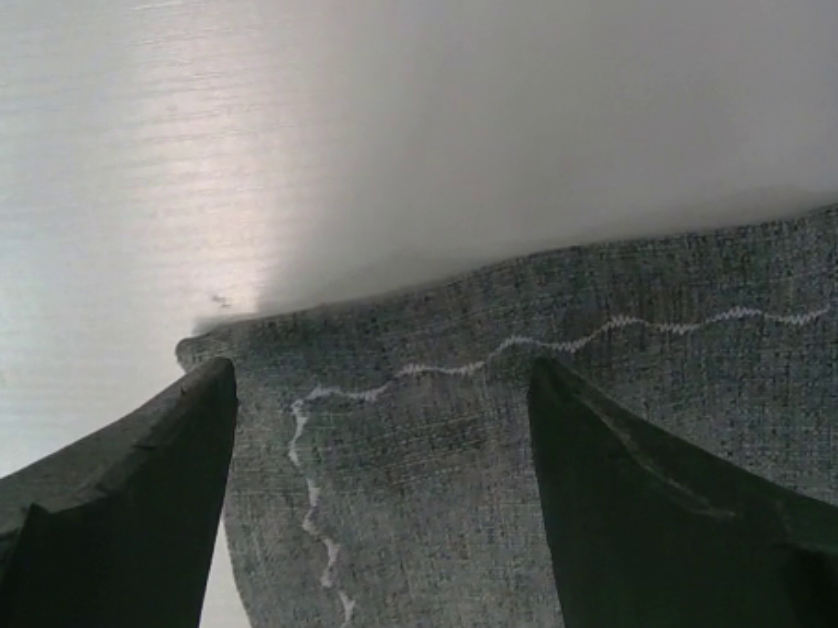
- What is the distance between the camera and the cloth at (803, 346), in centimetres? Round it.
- 15 centimeters
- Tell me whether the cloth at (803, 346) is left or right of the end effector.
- Right
